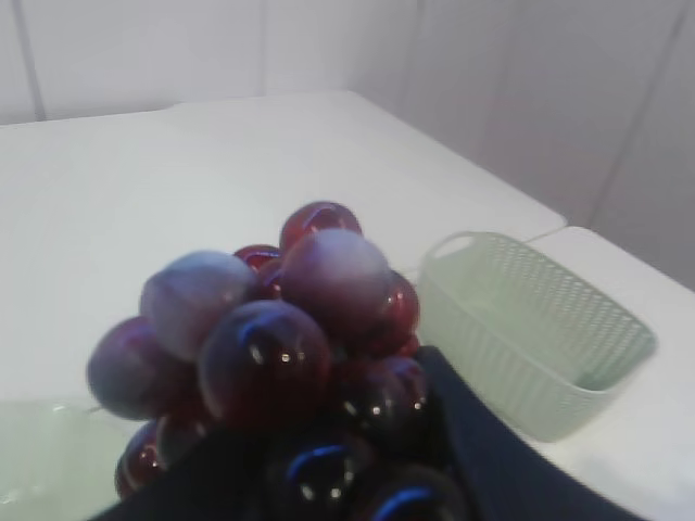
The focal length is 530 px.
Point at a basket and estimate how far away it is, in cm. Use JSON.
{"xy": [543, 338], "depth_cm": 56.9}
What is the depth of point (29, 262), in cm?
54.3
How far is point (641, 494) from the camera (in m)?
0.450
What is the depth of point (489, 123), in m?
1.462
